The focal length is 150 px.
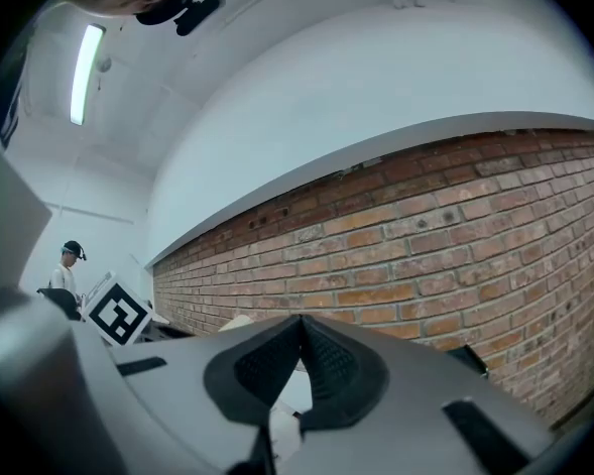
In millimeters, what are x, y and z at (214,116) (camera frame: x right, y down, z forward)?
(-693, -1012, 994)

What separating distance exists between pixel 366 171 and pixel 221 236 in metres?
0.801

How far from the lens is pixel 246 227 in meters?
0.730

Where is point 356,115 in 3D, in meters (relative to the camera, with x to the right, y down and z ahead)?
(0.174, -0.363, 0.365)

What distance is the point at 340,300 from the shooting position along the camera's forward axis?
0.454 metres

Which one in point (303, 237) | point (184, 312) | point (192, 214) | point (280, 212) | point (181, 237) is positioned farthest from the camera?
point (184, 312)

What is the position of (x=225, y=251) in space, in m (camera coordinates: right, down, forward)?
(-0.396, 0.077, 0.798)

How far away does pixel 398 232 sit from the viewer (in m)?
0.399

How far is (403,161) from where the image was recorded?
1.349 feet

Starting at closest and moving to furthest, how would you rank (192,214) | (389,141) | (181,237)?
1. (389,141)
2. (192,214)
3. (181,237)

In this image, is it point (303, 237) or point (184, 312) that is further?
point (184, 312)

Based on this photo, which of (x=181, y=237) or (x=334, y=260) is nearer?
(x=334, y=260)

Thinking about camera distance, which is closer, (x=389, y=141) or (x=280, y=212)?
(x=389, y=141)

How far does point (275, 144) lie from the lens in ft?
1.680

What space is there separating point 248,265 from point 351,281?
1.509 ft

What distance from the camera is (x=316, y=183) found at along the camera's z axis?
56.7 centimetres

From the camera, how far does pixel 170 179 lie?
1.327 metres

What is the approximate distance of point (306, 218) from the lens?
22.34 inches

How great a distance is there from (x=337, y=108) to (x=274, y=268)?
62.3cm

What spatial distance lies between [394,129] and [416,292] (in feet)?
1.463

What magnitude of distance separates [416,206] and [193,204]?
1.084 m

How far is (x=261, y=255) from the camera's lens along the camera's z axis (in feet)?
2.136

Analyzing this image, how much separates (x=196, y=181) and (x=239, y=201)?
21.81 inches
